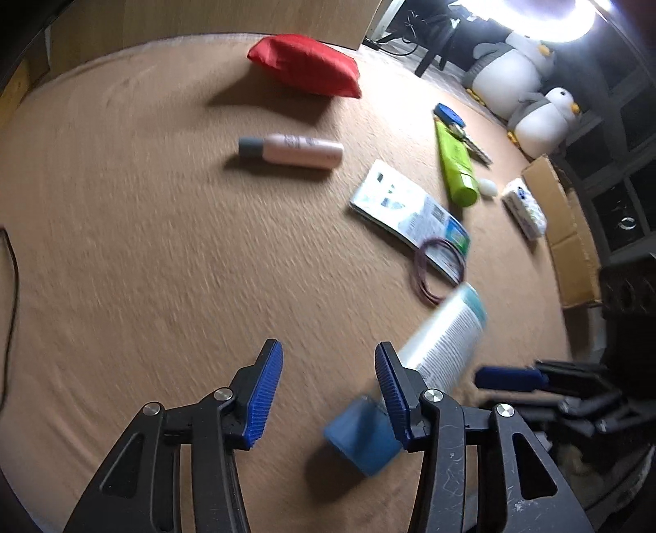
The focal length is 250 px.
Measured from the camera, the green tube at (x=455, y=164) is 0.208m away.
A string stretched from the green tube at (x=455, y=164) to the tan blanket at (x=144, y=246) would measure 0.267m.
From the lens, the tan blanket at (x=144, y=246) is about 0.117m away.
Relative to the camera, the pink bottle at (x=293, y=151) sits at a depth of 0.150m.
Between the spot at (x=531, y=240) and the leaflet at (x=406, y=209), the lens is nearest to the leaflet at (x=406, y=209).
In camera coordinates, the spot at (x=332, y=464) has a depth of 0.117m.
